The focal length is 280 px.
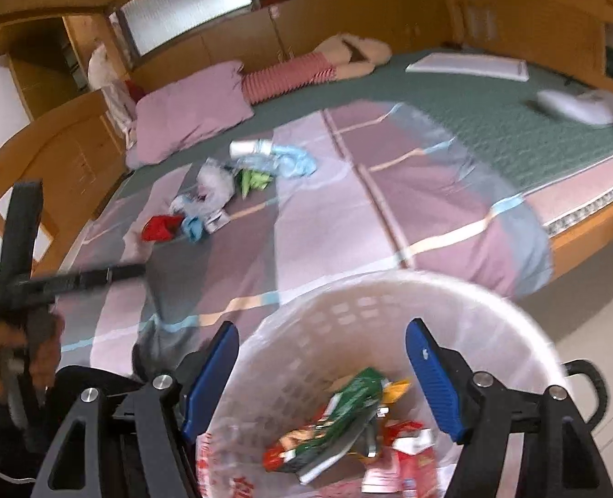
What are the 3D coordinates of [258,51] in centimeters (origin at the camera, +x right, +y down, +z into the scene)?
(-28.0, -107.7, 125.7)

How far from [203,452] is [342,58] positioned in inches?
52.52

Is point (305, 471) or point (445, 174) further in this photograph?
point (445, 174)

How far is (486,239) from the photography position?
0.950 feet

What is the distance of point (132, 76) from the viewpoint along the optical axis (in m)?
1.178

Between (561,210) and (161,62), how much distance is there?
1.807 metres

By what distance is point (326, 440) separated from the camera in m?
0.208

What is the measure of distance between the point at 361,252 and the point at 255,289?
0.138 m

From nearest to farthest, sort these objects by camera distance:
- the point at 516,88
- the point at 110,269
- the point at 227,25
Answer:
the point at 110,269 < the point at 516,88 < the point at 227,25

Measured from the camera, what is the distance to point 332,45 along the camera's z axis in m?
1.040

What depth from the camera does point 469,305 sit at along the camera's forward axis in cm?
19.0

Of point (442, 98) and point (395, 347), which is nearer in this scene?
point (395, 347)

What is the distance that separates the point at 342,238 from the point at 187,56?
1525mm

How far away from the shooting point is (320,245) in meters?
0.368

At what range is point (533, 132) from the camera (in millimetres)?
412

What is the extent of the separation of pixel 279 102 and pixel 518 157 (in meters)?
0.918

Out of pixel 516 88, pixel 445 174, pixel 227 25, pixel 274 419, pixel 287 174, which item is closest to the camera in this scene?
pixel 274 419

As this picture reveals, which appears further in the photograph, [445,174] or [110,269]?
[445,174]

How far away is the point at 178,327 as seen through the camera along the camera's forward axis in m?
0.341

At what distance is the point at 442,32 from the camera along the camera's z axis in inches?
47.89

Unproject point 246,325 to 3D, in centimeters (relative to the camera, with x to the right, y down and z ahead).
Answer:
(-7.1, 9.0, 32.1)

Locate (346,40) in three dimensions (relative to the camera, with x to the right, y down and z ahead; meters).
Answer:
(0.163, -0.952, 1.020)

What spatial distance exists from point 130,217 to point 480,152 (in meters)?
0.858
